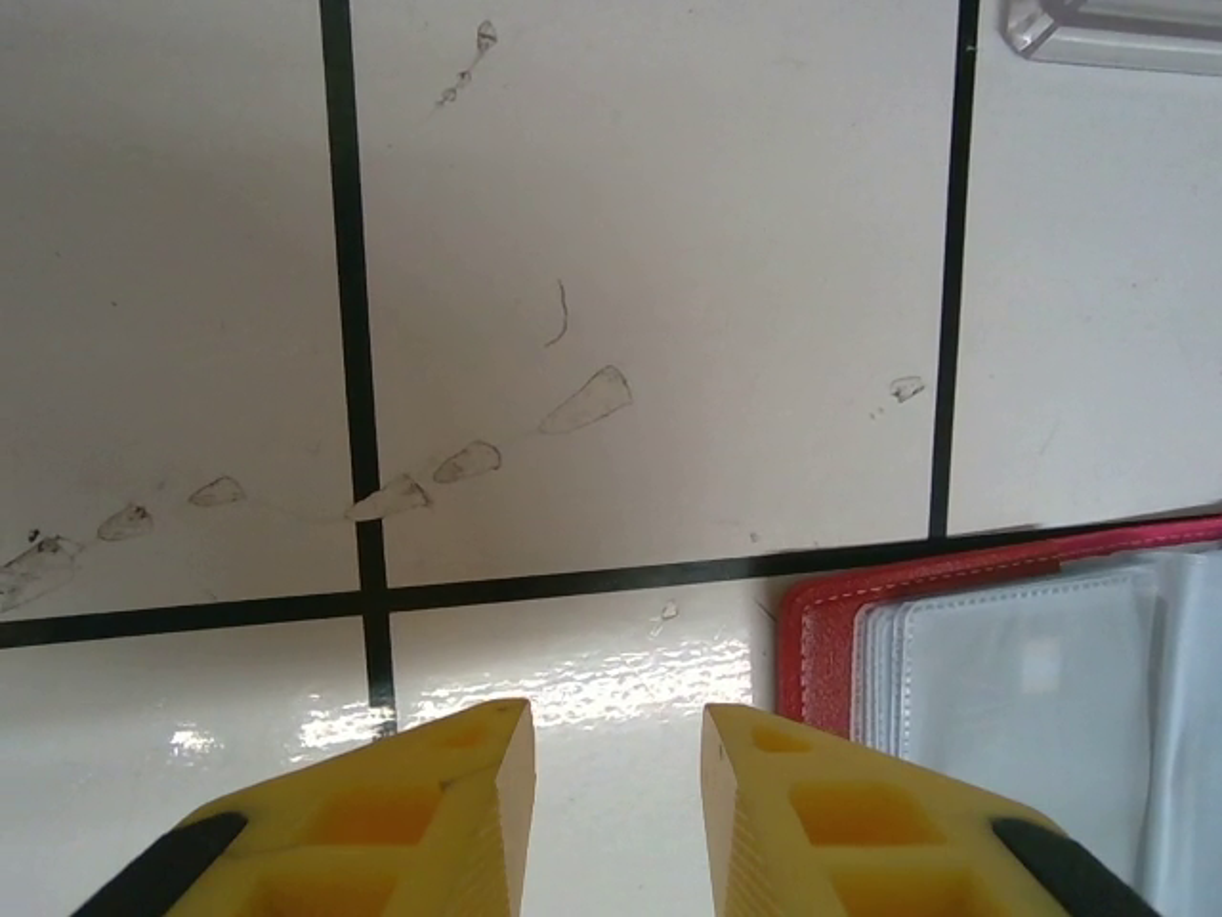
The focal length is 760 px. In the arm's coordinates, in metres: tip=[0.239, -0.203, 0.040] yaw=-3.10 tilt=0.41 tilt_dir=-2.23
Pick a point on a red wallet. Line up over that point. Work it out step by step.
Red wallet: pixel (825, 640)
Spot straight below the gripper: (564, 641)
Offset right in the image ≈ 0.044 m
Offset up in the image ≈ -0.002 m
Image right, in the arm's axes = (cos(yaw), sin(yaw)) = (cos(-3.10), sin(-3.10)) = (-0.999, -0.042)
Image up, in the arm's axes = (-sin(yaw), cos(yaw)) = (0.042, -0.999)
Move = offset right * image right + offset up * image up = 0.044 * (-0.999, -0.042) + (-0.002) * (0.042, -0.999) = (-0.044, 0.000) m
Target = tip + move = (0.239, -0.203) + (-0.044, 0.000) = (0.195, -0.203) m
Distance to move = sqrt((-0.044)^2 + 0.000^2) = 0.044 m
Lined up already (within 0.02 m)? 0.044 >= 0.02, so no
